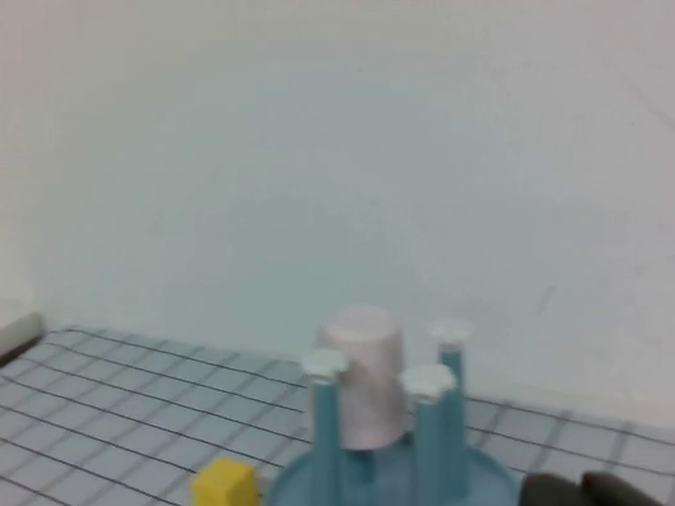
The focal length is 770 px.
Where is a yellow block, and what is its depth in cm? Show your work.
Location: (223, 487)
Edges: (191, 493), (256, 493)
Apparent size = 256 - 191 = 65 px
Physical size ≈ 4.4 cm
Distance = focal length × physical size / apparent size = 770 × 4.4 / 65 = 52.1 cm
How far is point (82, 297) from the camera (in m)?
0.81
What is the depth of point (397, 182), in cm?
57.2
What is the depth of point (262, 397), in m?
0.64
